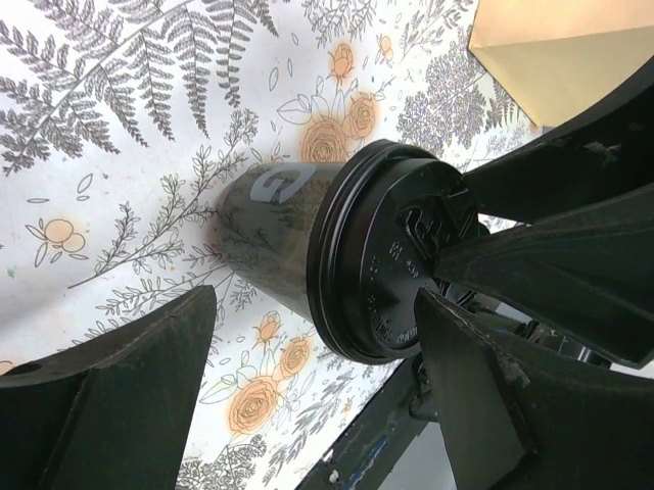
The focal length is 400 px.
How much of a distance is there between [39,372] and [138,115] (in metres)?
0.133

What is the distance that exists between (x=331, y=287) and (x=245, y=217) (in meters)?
0.071

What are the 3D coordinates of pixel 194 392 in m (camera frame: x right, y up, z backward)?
(-0.040, -0.046, -0.127)

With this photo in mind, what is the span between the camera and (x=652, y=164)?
16.8 centimetres

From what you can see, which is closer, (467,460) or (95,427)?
(95,427)

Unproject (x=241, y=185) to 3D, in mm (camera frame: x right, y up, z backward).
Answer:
(-39, 32, -204)

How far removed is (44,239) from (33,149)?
0.115 ft

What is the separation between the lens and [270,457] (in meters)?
0.290

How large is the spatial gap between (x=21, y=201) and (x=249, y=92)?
11.5 centimetres

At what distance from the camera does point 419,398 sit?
0.431 m

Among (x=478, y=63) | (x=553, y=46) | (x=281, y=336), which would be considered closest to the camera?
(x=281, y=336)

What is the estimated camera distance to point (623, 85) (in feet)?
0.543

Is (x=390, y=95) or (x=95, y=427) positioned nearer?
(x=95, y=427)

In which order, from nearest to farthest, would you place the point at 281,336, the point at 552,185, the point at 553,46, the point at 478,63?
the point at 552,185 → the point at 281,336 → the point at 553,46 → the point at 478,63

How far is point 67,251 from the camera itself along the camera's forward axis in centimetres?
16.6

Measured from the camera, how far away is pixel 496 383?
0.083 m

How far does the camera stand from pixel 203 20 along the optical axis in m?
0.181

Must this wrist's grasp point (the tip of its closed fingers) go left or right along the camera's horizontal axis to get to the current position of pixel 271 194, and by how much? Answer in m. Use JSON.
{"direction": "left", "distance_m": 0.020}

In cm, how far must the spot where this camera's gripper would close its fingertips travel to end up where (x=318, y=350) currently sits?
16.1

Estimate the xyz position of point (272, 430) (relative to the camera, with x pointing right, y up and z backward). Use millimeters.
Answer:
(-33, -130, -285)

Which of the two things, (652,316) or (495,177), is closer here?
(652,316)

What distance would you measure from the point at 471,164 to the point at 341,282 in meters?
0.318

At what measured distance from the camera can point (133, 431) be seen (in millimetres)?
85

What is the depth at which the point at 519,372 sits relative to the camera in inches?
2.93

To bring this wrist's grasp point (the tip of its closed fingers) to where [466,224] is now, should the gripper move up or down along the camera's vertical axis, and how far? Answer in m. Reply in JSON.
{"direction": "up", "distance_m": 0.029}

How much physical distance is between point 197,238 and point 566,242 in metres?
0.163

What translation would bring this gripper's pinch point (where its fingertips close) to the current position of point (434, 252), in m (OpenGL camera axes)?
(0.048, 0.016, -0.011)
